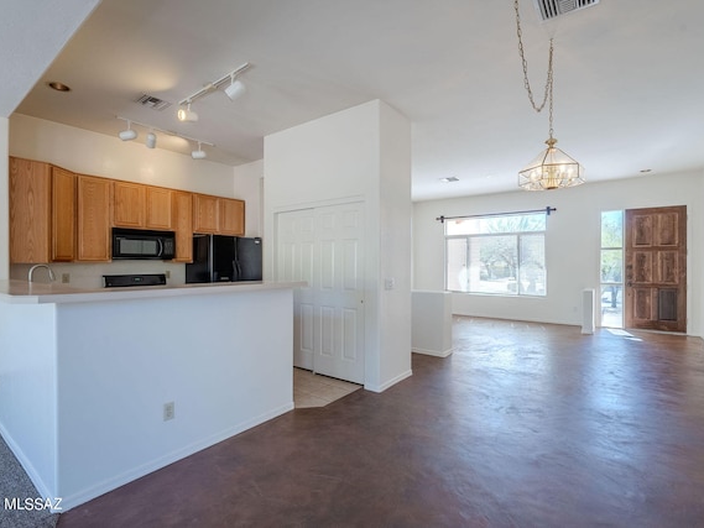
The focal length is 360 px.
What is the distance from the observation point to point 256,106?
3.77 meters

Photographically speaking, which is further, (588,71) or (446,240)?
(446,240)

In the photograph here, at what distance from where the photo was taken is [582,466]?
7.68 feet

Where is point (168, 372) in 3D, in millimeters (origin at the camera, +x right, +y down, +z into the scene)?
(-1171, 696, 2316)

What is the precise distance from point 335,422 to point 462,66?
312 centimetres

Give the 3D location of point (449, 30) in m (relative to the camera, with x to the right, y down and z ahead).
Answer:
(0.68, -1.64, 2.55)

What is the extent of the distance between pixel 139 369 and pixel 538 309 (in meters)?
7.99

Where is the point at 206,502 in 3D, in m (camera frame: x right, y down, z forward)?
(-0.79, 1.29, 1.96)

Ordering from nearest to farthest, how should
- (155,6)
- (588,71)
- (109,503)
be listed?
1. (109,503)
2. (155,6)
3. (588,71)

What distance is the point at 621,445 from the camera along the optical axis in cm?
262

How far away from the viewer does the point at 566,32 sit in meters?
2.58

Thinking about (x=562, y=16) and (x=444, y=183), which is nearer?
(x=562, y=16)

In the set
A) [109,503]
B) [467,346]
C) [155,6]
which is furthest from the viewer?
[467,346]

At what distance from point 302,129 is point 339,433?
10.8ft

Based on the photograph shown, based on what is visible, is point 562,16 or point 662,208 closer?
point 562,16

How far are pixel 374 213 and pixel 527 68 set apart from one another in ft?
5.89

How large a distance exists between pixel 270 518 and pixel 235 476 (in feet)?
1.50

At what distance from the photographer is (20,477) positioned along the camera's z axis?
6.96ft

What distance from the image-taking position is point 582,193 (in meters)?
7.55

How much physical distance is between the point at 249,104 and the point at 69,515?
3.49 meters

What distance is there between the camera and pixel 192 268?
5409mm

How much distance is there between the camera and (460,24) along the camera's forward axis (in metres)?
2.48

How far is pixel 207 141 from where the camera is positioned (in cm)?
481
